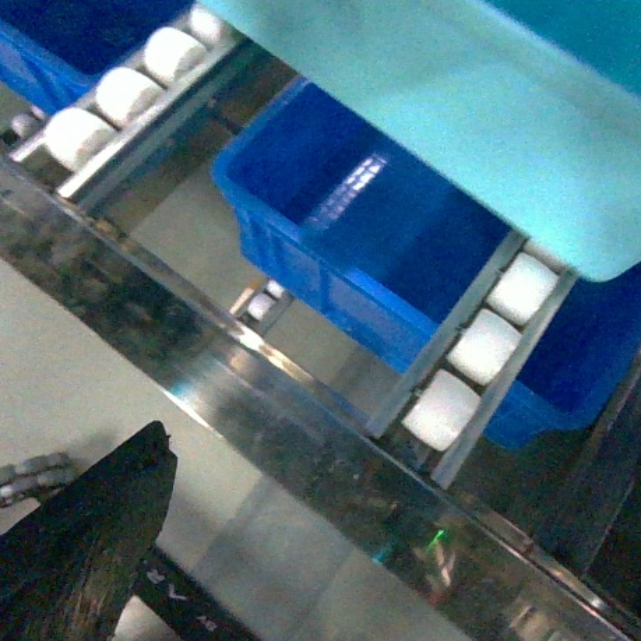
Query: What width must the gripper clear to close on the rollers? Measure in mm. Reply in plain English.
Result: Side to side, the width of the rollers is about 44mm.
Query: How far back from the lens is the rollers? Measure in mm. Reply in plain English.
Result: The rollers sits 255mm from the camera.
Query: Tell me how far it is between the rollers and the bin. Measure in mm. Reply in plain English.
Result: The 3D distance between the rollers and the bin comes to 109mm.
